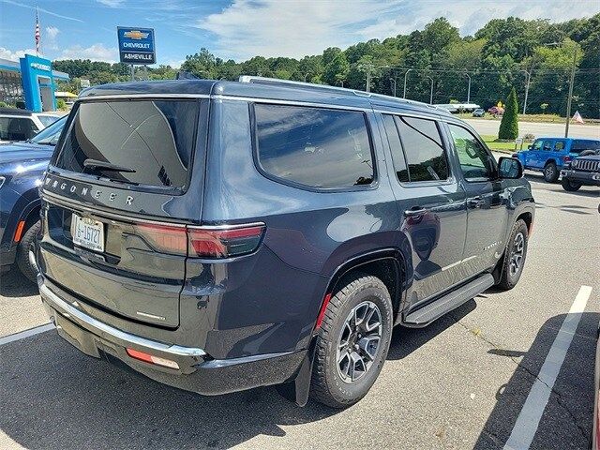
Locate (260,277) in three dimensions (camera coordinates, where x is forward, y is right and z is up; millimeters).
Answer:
(2160, -193, -252)

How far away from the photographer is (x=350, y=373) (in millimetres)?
2865

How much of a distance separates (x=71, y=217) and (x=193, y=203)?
0.98 metres

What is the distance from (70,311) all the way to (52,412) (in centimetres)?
70

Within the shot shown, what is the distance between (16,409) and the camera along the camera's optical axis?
9.08ft

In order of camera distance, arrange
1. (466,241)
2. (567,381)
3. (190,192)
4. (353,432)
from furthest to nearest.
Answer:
(466,241) > (567,381) > (353,432) > (190,192)

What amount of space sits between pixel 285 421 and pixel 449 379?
50.4 inches

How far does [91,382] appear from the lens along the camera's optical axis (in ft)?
10.0

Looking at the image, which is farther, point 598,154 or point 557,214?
point 598,154

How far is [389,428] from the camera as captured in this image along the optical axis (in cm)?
268

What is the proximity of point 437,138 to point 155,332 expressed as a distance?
8.92 ft

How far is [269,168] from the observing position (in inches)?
90.6

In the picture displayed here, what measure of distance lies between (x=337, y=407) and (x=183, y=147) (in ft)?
6.03

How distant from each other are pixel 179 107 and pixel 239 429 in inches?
73.0

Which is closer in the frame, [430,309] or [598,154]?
[430,309]

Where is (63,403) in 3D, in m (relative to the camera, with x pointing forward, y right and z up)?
(2.82, -1.49, -1.13)

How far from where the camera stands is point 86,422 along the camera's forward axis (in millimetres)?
2637

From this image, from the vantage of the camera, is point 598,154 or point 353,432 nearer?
point 353,432

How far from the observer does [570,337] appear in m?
3.99

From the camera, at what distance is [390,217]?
288 cm

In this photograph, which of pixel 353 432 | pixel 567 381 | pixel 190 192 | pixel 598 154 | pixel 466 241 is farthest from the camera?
pixel 598 154

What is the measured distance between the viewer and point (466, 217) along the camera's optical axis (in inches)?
149

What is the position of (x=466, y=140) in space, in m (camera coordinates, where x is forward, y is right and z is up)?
(4.23, 1.58, 0.80)
